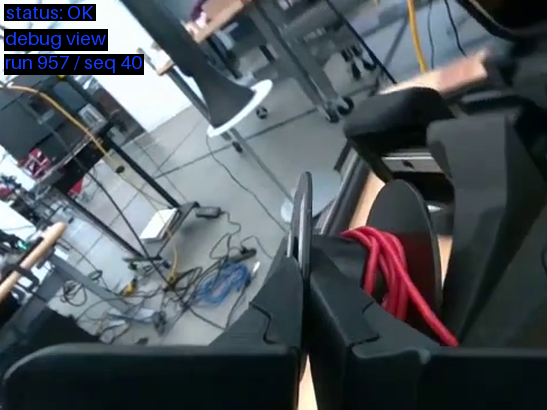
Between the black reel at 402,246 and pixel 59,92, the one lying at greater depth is pixel 59,92.
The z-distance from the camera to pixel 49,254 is 1.9 m.
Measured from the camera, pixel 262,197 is 2.4 m away.
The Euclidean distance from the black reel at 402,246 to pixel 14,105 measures 2.5 m.
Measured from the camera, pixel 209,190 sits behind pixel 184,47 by 1.6 m.
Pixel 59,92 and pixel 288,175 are 1.5 m apart.
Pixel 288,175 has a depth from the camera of 2.4 m.
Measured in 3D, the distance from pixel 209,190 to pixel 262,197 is 0.9 m.
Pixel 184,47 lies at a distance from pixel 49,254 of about 1.3 m.
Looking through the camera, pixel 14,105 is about 2.0 m away.
